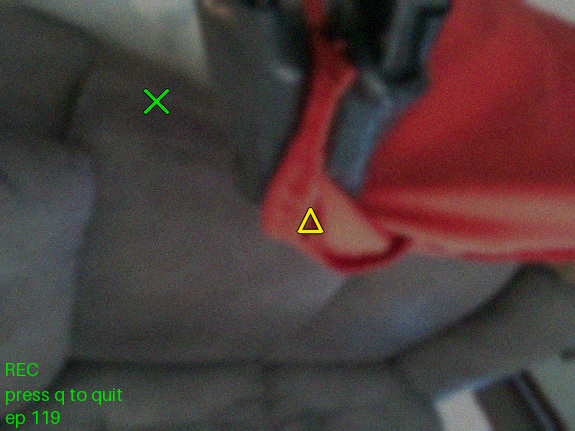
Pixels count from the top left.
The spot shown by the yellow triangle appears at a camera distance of 7.6 cm.
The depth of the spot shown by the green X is 53.4 cm.
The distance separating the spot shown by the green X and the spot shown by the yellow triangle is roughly 53.1 cm.
